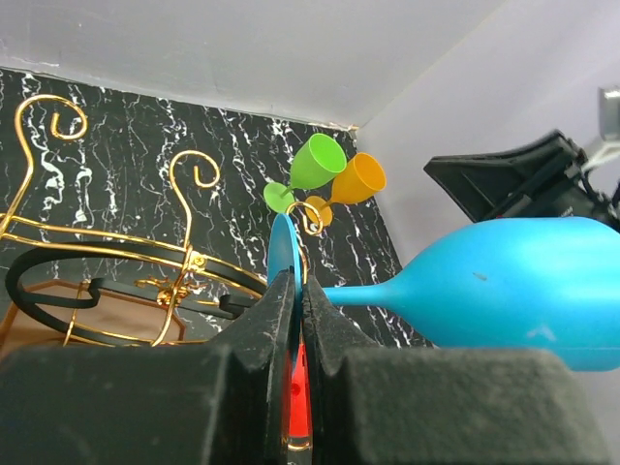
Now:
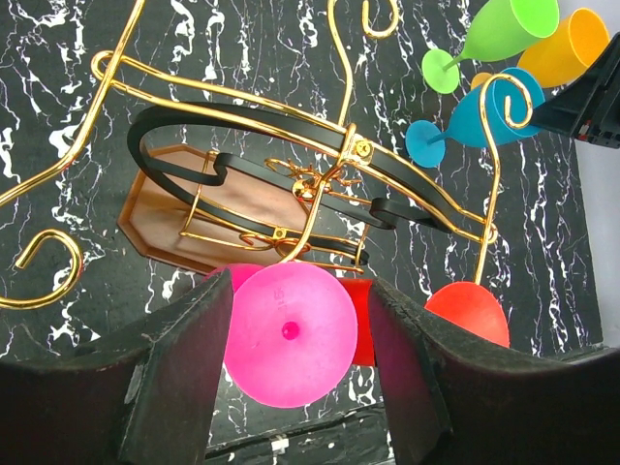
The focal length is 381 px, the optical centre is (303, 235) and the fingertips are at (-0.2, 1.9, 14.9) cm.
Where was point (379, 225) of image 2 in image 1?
[231, 317]
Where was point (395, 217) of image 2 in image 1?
[242, 308]
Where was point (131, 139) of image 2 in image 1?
[9, 280]
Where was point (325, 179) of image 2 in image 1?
[177, 285]
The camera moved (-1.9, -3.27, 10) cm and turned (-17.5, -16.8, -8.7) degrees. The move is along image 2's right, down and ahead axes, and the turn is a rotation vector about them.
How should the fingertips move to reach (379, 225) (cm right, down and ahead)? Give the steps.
Same point in image 1: (231, 317)
Lens distortion: small
With the camera's turn undone = (231, 317) rotated by (17.5, 16.8, 8.7) degrees = (342, 196)
Disparity in x = 342 - 379 = -37 px
Pixels from centre = 342 - 303 = 39 px
Depth = (focal length * move right - pixels from centre * move ahead) / disparity = (381 * (-1.9) - 39 * 10) / (-37) = (-723.9 - 390) / (-37) = -1113.9 / (-37) = 30.1 cm
Right of the camera = (x - centre x) * depth / focal length = (379 - 303) * 30.1 / 381 = 6.0 cm
Down from the camera = (y - centre y) * depth / focal length = (225 - 235) * 30.1 / 381 = -0.8 cm
Offset = (right, down, depth) - fingertips = (6.0, -0.8, 30.1) - (-0.2, 1.9, 14.9) = (6.2, -2.7, 15.2) cm
Between the fingers? no
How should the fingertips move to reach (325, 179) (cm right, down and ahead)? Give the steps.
Same point in image 1: (177, 285)
Lens distortion: small
With the camera's turn undone = (177, 285) rotated by (17.5, 16.8, 8.7) degrees = (296, 157)
Disparity in x = 296 - 325 = -29 px
Pixels from centre = 296 - 303 = -7 px
Depth = (focal length * move right - pixels from centre * move ahead) / disparity = (381 * (-1.9) - (-7) * 10) / (-29) = (-723.9 - (-70)) / (-29) = -653.9 / (-29) = 22.5 cm
Right of the camera = (x - centre x) * depth / focal length = (325 - 303) * 22.5 / 381 = 1.3 cm
Down from the camera = (y - centre y) * depth / focal length = (179 - 235) * 22.5 / 381 = -3.3 cm
Offset = (right, down, depth) - fingertips = (1.3, -3.3, 22.5) - (-0.2, 1.9, 14.9) = (1.5, -5.2, 7.6) cm
Between the fingers? no
